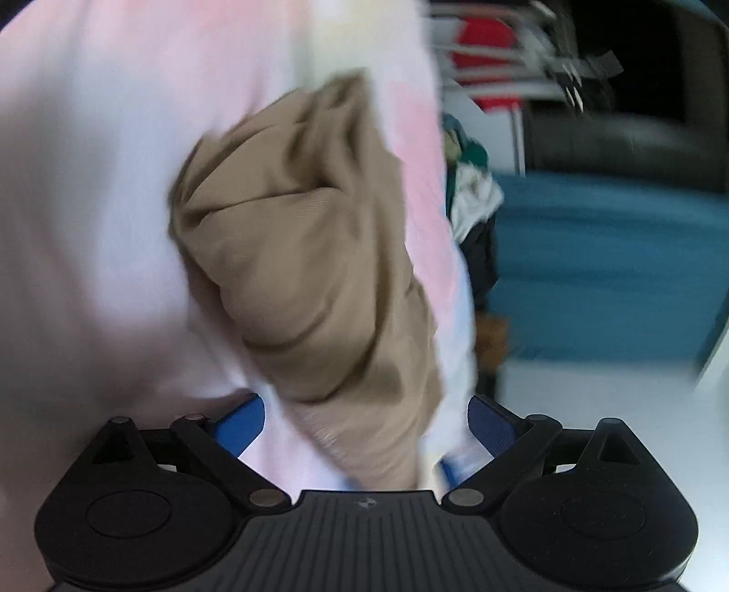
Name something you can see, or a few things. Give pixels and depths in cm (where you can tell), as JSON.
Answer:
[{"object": "blue curtain", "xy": [606, 255], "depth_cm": 140.2}, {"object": "pastel bedspread", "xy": [91, 205]}]

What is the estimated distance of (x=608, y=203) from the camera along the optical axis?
1.24 meters

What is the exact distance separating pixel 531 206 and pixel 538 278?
403 millimetres

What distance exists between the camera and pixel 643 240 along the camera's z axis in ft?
4.17

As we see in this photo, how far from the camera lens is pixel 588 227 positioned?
4.453 feet

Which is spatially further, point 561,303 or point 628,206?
point 561,303

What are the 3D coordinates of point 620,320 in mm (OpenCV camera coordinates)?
(1470, 42, 1580)

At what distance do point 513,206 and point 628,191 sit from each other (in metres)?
0.60

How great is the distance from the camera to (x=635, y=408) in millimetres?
1603

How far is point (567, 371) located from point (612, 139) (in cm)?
142.8

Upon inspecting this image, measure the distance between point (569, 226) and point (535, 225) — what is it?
17.6 centimetres

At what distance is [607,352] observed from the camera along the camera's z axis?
172.8cm

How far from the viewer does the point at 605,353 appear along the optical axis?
1738 millimetres

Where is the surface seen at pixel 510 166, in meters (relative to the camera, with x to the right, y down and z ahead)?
(0.729, -0.749, 1.513)

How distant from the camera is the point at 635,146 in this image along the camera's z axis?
3.935ft

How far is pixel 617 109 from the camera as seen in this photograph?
1.16 meters

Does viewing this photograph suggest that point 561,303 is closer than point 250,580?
No

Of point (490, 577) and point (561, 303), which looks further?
point (561, 303)
